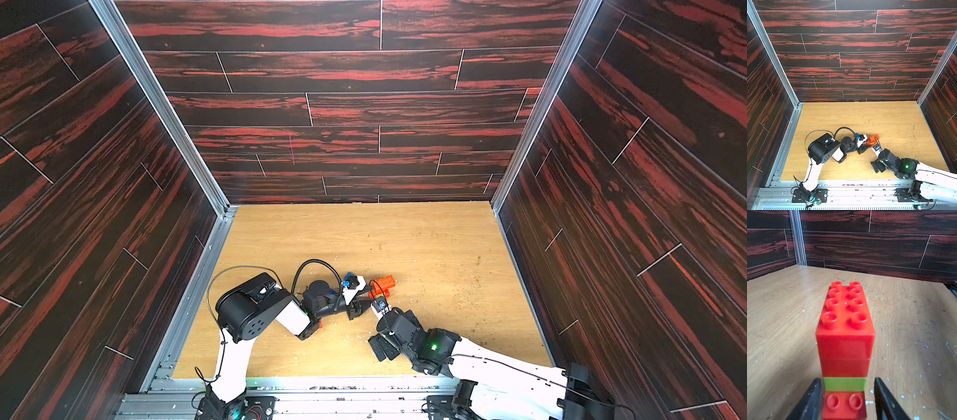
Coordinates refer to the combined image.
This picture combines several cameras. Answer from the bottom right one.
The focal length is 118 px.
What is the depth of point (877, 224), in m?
0.468
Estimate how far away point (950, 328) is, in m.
0.252
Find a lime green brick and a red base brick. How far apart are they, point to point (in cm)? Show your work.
Lime green brick: pixel (844, 384), depth ≈ 8.3 cm
Red base brick: pixel (843, 406), depth ≈ 8.3 cm
Gap in the image plane ≈ 1.4 cm
Depth gap = 8.3 - 8.3 = 0.0 cm
Distance = √(gap in the image plane² + depth gap²) = √(1.4² + 0.0²) = 1.4 cm
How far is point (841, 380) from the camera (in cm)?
8.1
